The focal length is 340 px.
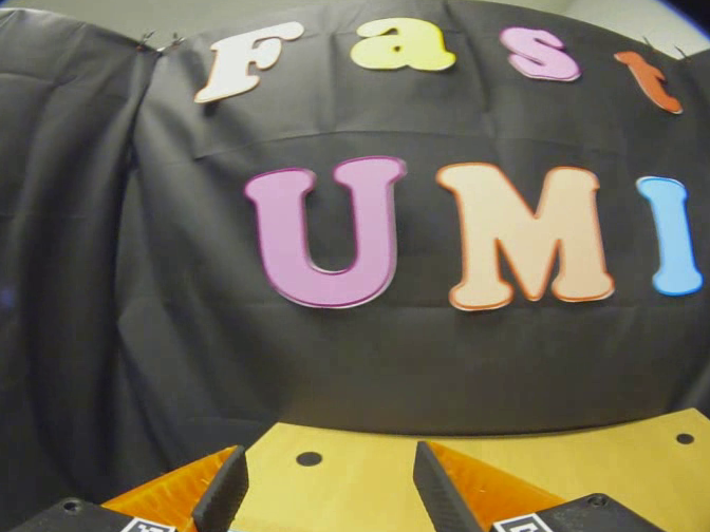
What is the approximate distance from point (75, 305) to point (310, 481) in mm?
661

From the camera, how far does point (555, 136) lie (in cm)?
53.5

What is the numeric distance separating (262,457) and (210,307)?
372mm

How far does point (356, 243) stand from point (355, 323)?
17.1 cm

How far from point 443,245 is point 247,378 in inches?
20.47

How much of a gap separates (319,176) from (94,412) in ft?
2.58

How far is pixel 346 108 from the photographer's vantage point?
591mm

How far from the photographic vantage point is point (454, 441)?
57.3cm

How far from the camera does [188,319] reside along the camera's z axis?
2.250ft

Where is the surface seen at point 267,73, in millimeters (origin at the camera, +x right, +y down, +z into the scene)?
(-175, -484, 607)

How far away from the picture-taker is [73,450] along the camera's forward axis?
1.496 ft

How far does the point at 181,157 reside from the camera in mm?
652

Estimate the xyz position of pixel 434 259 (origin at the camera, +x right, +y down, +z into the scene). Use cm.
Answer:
(14.3, -1.6, 59.5)

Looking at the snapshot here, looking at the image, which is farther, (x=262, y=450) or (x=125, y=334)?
(x=125, y=334)

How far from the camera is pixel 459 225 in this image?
1.911ft

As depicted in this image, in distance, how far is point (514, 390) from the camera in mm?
592

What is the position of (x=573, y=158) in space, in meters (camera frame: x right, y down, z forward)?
(0.427, -0.252, 0.533)

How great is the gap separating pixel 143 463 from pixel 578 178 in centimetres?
126.0

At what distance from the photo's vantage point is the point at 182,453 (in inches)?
27.92
